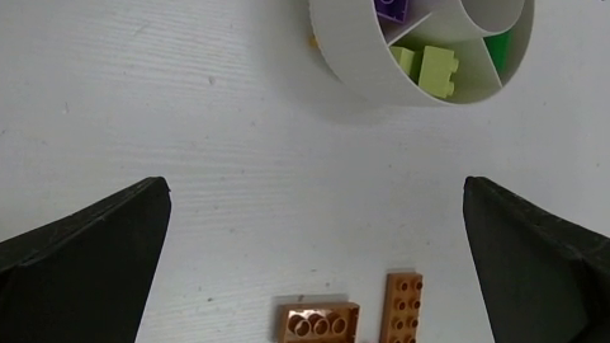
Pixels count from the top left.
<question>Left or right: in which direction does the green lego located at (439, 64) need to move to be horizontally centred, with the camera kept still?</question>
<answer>left</answer>
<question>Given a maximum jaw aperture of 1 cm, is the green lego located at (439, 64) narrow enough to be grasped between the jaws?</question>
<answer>no</answer>
